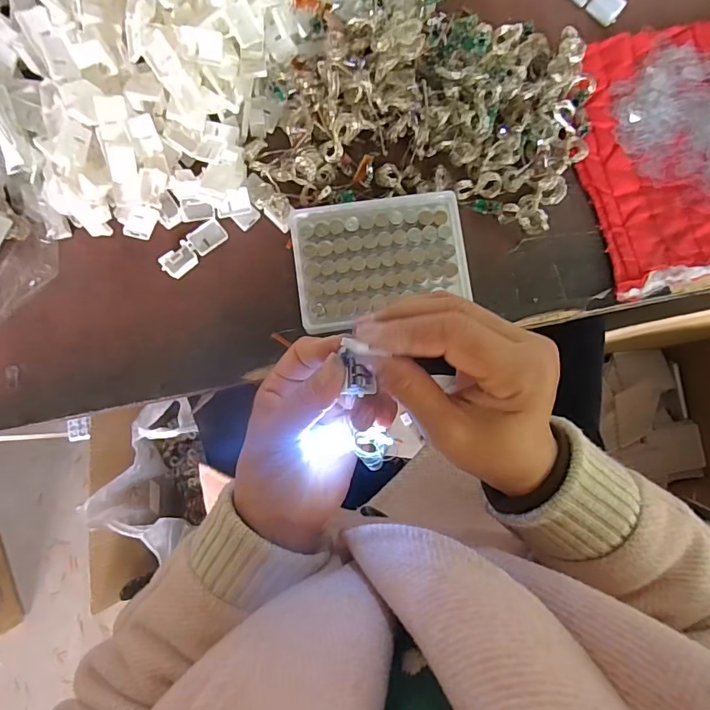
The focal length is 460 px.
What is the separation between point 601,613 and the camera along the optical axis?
20.8 centimetres

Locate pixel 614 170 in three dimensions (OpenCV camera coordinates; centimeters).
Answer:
(21.4, -15.1, 38.7)

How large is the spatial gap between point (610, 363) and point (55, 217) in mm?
1010

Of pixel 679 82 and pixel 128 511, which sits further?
pixel 128 511

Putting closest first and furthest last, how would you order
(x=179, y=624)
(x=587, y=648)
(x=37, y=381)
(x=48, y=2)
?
(x=587, y=648)
(x=179, y=624)
(x=48, y=2)
(x=37, y=381)

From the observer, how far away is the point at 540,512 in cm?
24.7

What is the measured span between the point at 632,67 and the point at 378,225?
0.860 ft

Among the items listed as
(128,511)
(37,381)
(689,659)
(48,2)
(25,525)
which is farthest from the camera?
(25,525)

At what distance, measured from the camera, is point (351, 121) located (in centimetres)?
36.4

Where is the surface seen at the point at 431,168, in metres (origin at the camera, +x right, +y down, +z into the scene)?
(0.063, -0.153, 0.384)

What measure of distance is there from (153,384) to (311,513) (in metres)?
0.180

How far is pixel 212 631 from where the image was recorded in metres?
0.269

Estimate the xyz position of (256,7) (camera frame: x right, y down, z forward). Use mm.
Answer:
(-71, -251, 344)

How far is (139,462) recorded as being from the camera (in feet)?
2.435

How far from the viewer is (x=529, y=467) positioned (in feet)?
0.767

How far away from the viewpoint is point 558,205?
38.9 cm

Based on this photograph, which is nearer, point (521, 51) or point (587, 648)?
point (587, 648)

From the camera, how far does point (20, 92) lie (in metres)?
0.355

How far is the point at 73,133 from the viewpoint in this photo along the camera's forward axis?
330 millimetres

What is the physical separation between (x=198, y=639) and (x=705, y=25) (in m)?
0.615

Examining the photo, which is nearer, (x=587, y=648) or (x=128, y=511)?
(x=587, y=648)

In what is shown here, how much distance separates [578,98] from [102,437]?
0.818m
